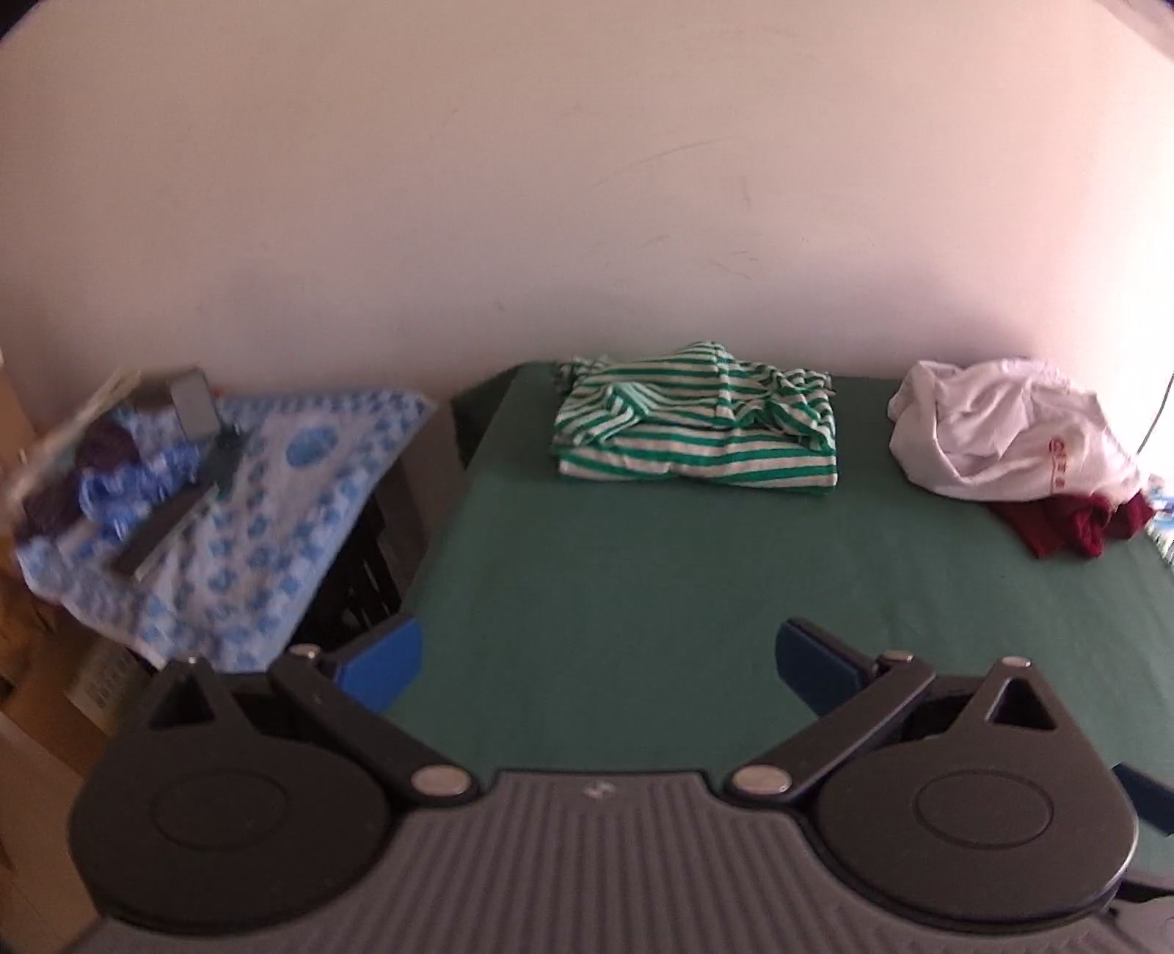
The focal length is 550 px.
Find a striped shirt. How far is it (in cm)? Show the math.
Pixel: (698, 422)
Opposite edges: (559, 407), (835, 421)
Apparent span = √((835 - 559)² + (421 - 407)²) = 276 px
True span ≈ 25.1 cm
Distance = focal length · true span / apparent span = 550 · 25.1 / 276 = 50.0 cm
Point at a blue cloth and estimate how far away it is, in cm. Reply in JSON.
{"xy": [243, 499], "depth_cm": 47.9}
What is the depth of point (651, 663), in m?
0.33
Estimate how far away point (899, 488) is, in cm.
46.7
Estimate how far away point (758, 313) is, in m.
0.61
